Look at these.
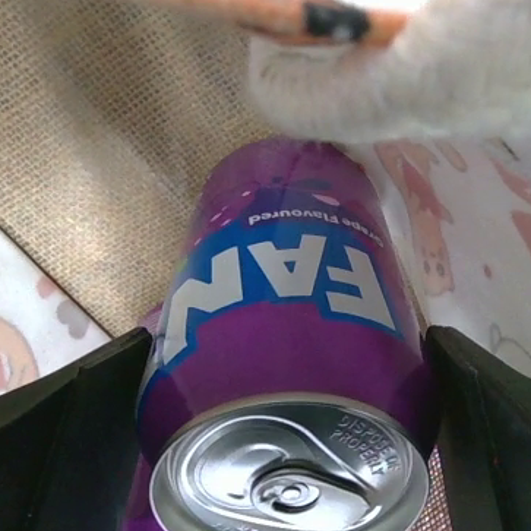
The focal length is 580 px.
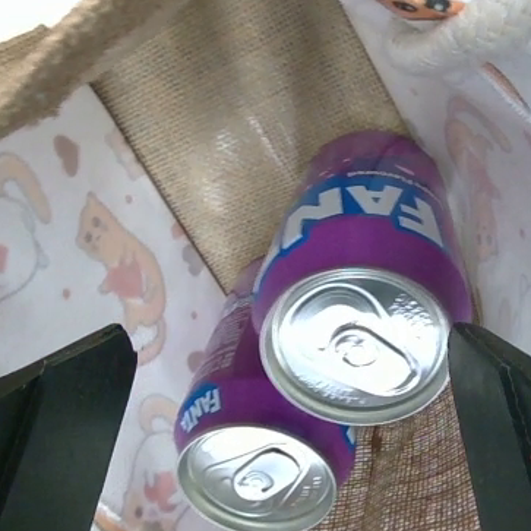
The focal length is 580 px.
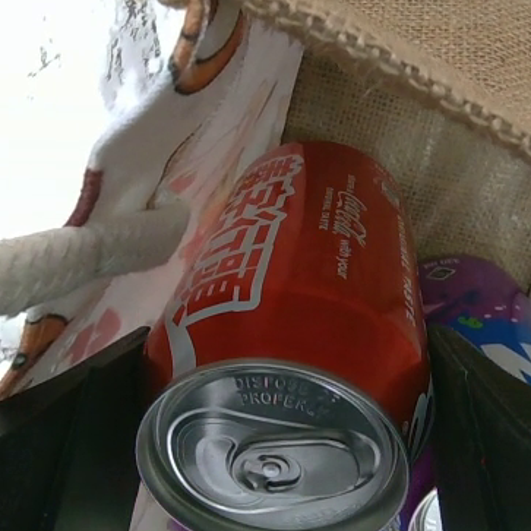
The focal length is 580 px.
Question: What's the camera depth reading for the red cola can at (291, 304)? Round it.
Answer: 11 cm.

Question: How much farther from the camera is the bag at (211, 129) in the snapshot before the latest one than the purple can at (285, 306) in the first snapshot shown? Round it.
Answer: 14 cm.

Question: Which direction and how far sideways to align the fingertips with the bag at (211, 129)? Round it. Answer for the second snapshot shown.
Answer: Left 4 cm.

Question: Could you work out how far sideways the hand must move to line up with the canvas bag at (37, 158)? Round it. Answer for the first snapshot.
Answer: Left 9 cm.

